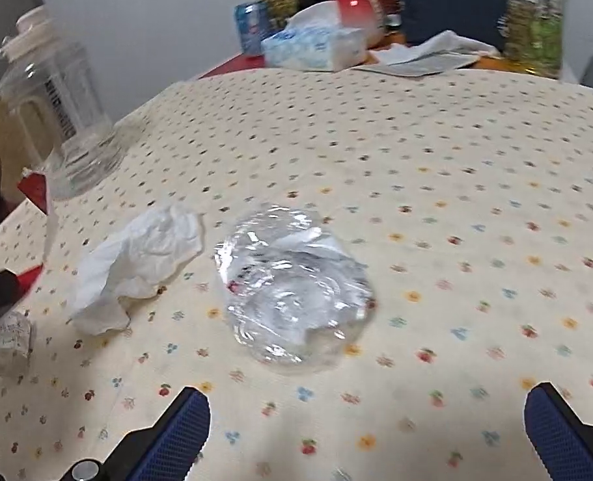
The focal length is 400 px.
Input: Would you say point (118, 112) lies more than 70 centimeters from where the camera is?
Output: yes
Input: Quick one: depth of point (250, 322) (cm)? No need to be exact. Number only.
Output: 21
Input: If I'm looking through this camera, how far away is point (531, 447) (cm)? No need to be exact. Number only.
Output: 13
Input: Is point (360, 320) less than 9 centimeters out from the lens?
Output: no
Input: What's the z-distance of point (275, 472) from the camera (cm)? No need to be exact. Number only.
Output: 16
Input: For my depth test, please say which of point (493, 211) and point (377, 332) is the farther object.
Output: point (493, 211)
